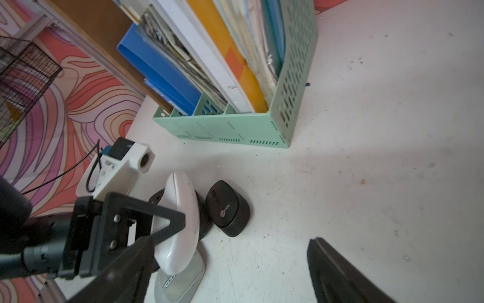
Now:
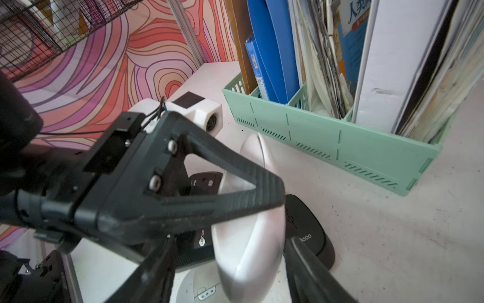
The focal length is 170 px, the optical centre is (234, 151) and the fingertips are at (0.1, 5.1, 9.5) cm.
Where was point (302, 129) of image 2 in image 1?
[212, 128]
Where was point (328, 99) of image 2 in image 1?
[218, 99]
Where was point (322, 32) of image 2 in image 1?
[181, 61]
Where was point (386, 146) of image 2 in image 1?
[251, 121]
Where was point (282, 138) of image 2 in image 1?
[210, 138]
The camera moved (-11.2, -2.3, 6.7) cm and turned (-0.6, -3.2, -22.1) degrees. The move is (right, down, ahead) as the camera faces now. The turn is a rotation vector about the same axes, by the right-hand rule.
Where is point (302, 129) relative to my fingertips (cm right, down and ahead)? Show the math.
In image 1: (212, 128)
Lens distortion: small
Corrected for the turn = (212, 128) rotated by (0.6, 3.2, 22.1) degrees = (232, 122)
Parallax in x = 232 - 302 = -70 px
Pixels from centre = 232 - 234 = -2 px
Depth = (focal length * move right - pixels from centre * move ahead) / parallax = (170 * (-11.2) - (-2) * 6.7) / (-70) = (-1904 - (-13.4)) / (-70) = -1890.6 / (-70) = 27.0 cm
Right of the camera ≈ 10.9 cm
Down from the camera ≈ -3.3 cm
Offset = (right, down, depth) - fingertips = (10.9, -3.3, 27.0) - (0.1, 5.1, 9.5) = (10.8, -8.4, 17.5) cm
Would closing now pinch that exact spot? no
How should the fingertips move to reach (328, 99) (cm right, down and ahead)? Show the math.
In image 1: (218, 99)
Lens distortion: small
Corrected for the turn = (218, 99) rotated by (0.6, 3.2, 22.1) degrees = (248, 97)
Parallax in x = 248 - 328 = -80 px
Pixels from centre = 248 - 234 = 14 px
Depth = (focal length * move right - pixels from centre * move ahead) / parallax = (170 * (-11.2) - 14 * 6.7) / (-80) = (-1904 - 93.8) / (-80) = -1997.8 / (-80) = 25.0 cm
Right of the camera ≈ 14.1 cm
Down from the camera ≈ -7.2 cm
Offset = (right, down, depth) - fingertips = (14.1, -7.2, 25.0) - (0.1, 5.1, 9.5) = (14.0, -12.3, 15.5) cm
Would closing now pinch that exact spot? no
